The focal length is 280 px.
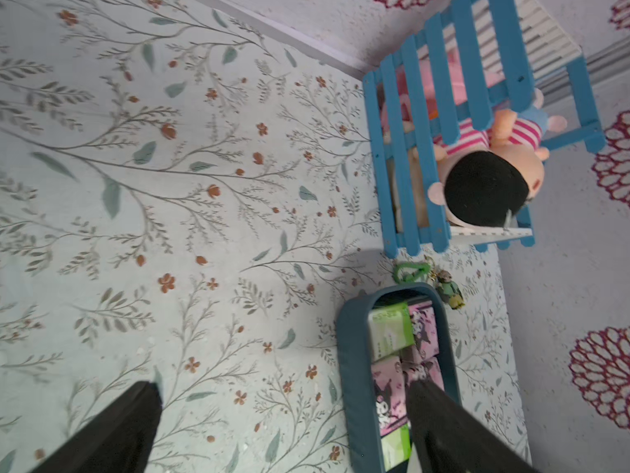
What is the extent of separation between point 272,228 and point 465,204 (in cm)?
25.6

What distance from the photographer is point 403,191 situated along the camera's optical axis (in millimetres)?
438

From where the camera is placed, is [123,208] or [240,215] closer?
[123,208]

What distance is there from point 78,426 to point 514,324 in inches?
32.34

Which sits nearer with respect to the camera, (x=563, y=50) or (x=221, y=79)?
(x=221, y=79)

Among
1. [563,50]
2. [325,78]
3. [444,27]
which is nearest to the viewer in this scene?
[444,27]

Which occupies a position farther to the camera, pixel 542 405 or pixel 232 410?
pixel 542 405

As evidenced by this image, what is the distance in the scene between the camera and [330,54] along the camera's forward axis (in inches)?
18.90

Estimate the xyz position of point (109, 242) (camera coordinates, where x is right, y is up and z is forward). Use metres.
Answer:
(-0.192, -0.005, 0.242)

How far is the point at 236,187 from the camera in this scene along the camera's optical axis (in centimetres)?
32.8

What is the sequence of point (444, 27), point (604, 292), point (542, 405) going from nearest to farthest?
point (444, 27) → point (604, 292) → point (542, 405)

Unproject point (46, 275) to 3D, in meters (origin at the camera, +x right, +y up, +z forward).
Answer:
(-0.225, -0.030, 0.211)

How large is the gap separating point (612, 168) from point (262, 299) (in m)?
0.735

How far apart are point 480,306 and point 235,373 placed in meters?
0.533

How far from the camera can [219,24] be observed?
1.161 ft

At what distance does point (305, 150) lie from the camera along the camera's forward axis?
402 millimetres

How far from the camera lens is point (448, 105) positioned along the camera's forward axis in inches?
15.24

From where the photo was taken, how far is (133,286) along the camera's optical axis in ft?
0.813

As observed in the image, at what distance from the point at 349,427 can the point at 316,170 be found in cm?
31.9

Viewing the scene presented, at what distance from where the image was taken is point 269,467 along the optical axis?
29.3 cm

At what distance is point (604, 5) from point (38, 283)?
84.2 cm

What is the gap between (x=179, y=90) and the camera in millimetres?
307

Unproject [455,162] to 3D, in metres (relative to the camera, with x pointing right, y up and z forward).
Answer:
(0.191, 0.096, 0.399)
